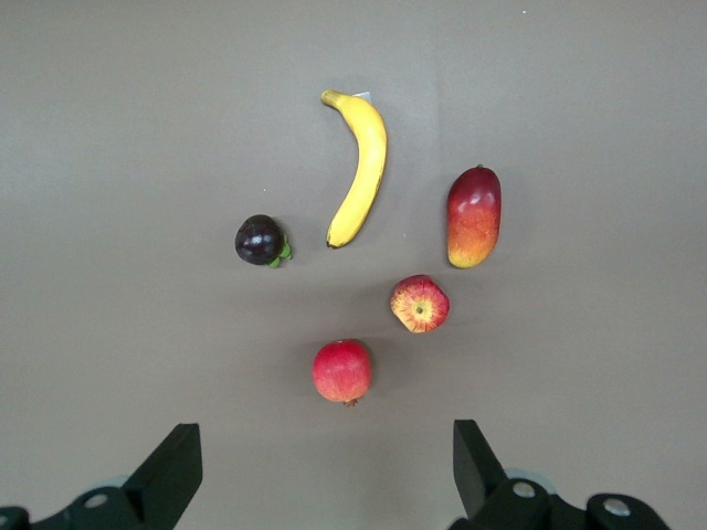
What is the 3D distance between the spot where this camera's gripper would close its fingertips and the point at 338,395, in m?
0.386

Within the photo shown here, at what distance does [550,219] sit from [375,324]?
262 mm

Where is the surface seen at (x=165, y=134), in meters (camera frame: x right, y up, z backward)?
(-0.246, 0.174, -0.545)

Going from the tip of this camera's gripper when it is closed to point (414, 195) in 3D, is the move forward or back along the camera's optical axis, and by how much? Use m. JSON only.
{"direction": "forward", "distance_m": 0.378}

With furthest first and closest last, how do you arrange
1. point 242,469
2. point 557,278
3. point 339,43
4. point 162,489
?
point 242,469 > point 557,278 > point 339,43 > point 162,489

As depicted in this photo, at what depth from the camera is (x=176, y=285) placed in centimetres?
58.4

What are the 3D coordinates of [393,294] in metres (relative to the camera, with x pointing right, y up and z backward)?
(0.046, -0.030, -0.534)

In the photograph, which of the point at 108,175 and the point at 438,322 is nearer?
the point at 438,322

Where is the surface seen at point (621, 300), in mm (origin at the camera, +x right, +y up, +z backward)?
(343, -40, -552)

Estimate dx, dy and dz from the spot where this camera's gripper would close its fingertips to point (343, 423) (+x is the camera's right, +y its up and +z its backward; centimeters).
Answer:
(-1.0, -15.7, -44.5)

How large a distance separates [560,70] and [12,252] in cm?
75.4

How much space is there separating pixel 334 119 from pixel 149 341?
1.306ft

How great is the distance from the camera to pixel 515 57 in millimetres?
504

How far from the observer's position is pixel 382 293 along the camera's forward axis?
570 millimetres

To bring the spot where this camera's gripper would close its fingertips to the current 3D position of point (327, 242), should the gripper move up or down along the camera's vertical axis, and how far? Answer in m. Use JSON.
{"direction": "up", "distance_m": 0.097}

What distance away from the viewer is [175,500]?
0.426ft

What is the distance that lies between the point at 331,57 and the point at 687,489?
2.481 feet

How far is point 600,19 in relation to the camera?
49.1 cm

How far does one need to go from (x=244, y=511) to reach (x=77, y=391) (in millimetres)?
307

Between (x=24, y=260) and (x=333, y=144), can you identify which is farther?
(x=24, y=260)

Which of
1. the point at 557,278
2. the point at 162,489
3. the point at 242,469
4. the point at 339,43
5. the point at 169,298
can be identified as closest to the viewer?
the point at 162,489

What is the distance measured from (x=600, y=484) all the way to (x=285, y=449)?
17.86 inches

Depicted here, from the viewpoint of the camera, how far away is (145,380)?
615 millimetres

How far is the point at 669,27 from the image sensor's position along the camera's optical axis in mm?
488

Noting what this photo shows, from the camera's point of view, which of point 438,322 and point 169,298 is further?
point 169,298

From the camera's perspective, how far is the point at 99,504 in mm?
101

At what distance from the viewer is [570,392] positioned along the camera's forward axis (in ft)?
1.904
